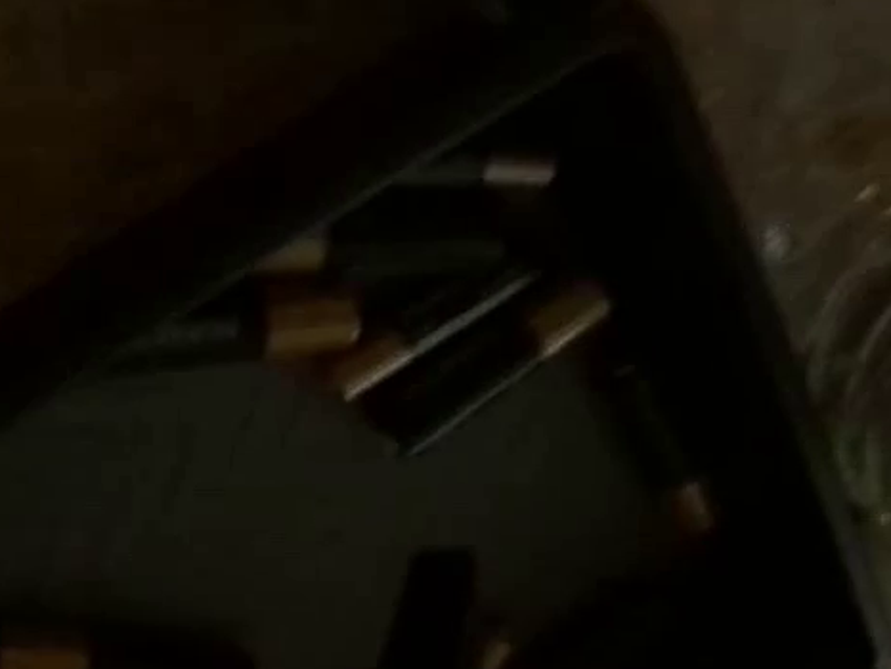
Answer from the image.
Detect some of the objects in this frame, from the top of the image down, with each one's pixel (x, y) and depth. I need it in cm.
1. black and copper battery: [505, 172], 23.7 cm
2. black and copper battery: [440, 230], 23.5 cm
3. black and copper battery: [264, 320], 22.2 cm
4. black and copper battery: [406, 323], 24.3 cm
5. black and copper battery: [423, 404], 25.3 cm
6. black and copper battery: [637, 411], 28.1 cm

